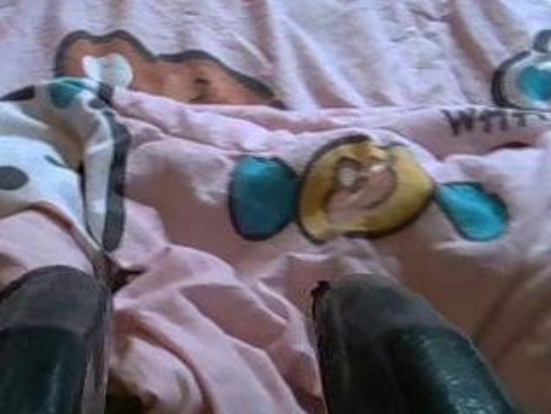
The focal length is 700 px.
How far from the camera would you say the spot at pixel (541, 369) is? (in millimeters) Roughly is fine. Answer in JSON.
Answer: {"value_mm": 332}
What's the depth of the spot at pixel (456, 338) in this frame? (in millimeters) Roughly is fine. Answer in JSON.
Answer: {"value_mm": 74}
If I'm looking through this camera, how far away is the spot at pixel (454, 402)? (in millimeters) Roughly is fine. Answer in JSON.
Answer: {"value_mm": 64}
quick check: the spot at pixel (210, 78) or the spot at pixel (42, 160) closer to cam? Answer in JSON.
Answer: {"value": "spot at pixel (42, 160)"}
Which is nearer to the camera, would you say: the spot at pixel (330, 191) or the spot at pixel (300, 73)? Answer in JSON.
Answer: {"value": "spot at pixel (330, 191)"}
